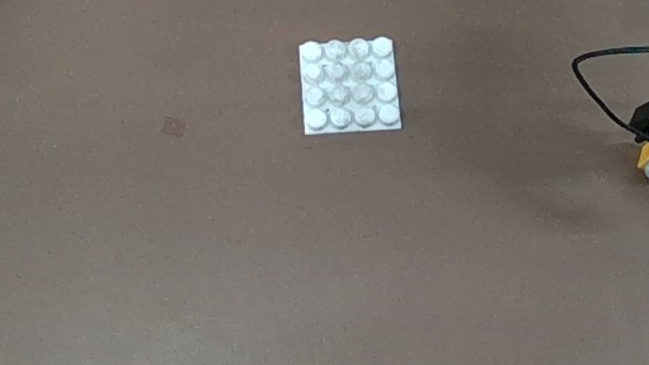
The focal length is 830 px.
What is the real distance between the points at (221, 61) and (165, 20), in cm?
10.0
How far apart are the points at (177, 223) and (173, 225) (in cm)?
0.6
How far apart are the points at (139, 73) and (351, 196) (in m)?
0.336
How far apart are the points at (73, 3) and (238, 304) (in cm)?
48.2
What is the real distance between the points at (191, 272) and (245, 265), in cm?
7.0
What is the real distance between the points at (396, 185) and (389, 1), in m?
0.264
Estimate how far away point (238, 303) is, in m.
1.035
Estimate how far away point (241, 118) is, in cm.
111.6
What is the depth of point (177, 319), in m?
1.029
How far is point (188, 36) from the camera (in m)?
1.152
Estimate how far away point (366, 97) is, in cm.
110.4
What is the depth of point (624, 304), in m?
1.027
